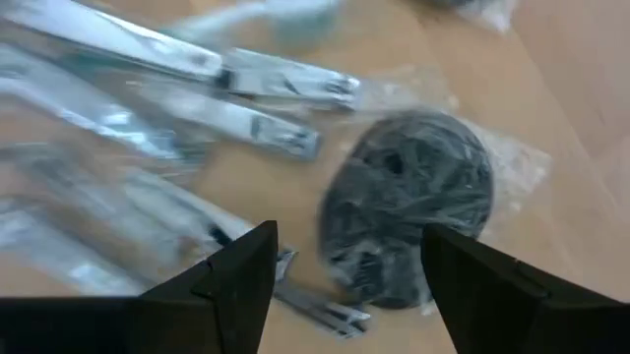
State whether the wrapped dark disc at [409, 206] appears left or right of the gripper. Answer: Right
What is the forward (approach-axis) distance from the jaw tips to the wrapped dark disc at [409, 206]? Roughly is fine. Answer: 0.03m
